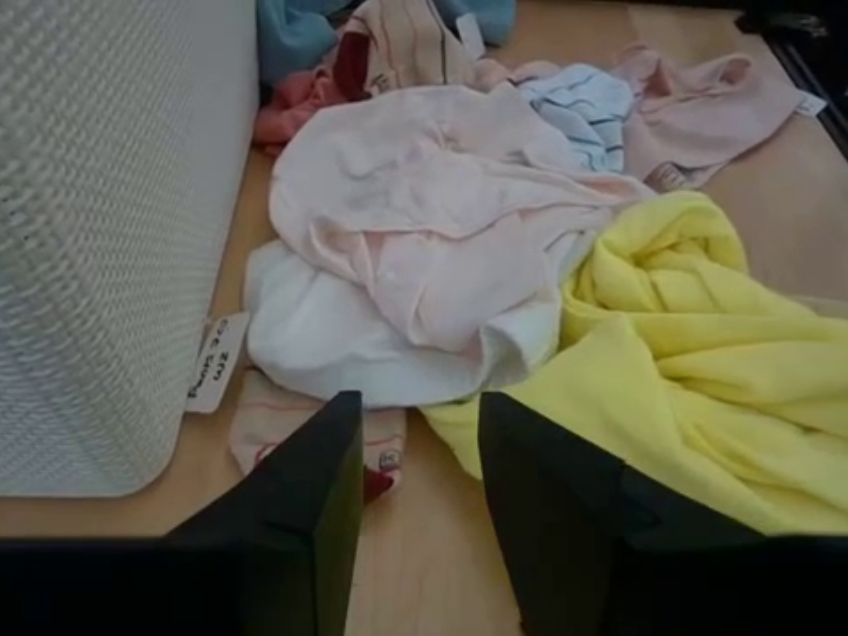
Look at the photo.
(1) Which direction of camera yaw, left or right, would take the white garment @ <578, 98> farther from the middle of the image?
Solution: left
(2) Suppose the planner flips the frame vertically. Which side, left or right, holds the yellow garment @ <761, 401>?
Solution: right
